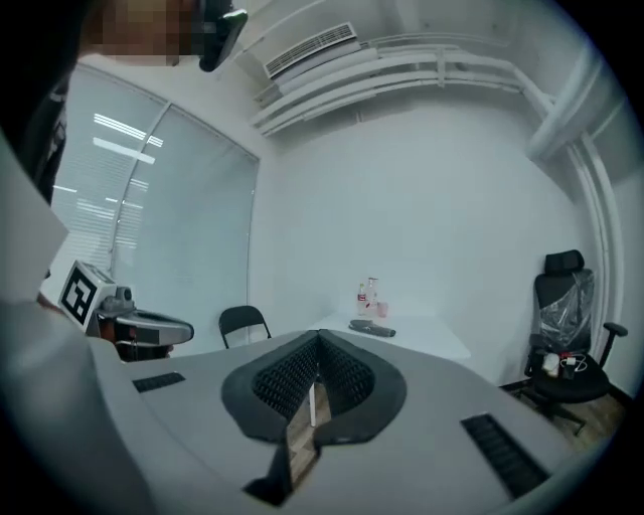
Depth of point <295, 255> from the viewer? 146.7 centimetres
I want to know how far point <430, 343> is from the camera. 54.1 centimetres
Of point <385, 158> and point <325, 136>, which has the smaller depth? Point <385, 158>
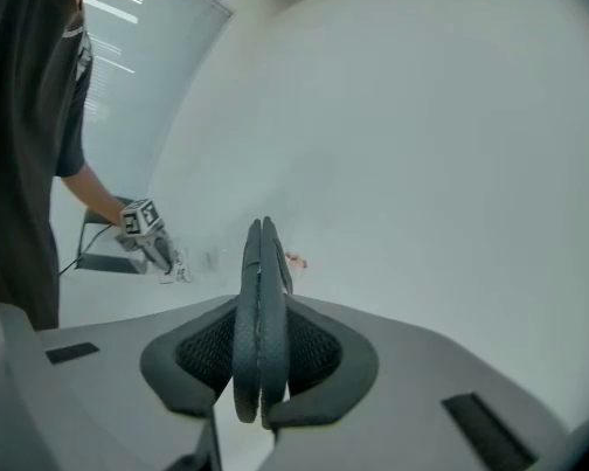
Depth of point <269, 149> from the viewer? 59.9 centimetres
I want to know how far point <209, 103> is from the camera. 78.6 centimetres
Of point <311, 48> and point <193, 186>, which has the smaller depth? Point <311, 48>
